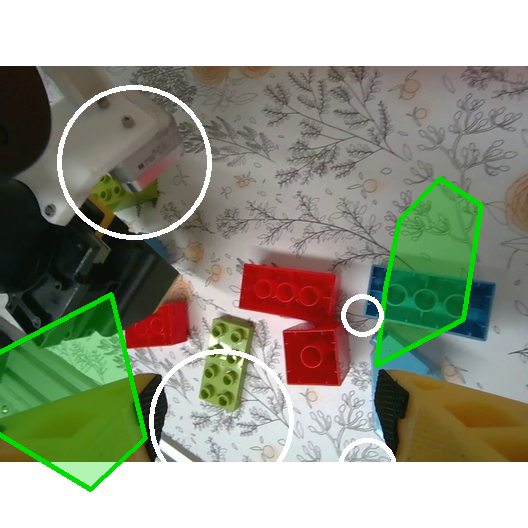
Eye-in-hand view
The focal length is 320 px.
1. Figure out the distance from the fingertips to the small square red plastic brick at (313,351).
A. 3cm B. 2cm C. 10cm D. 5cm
C
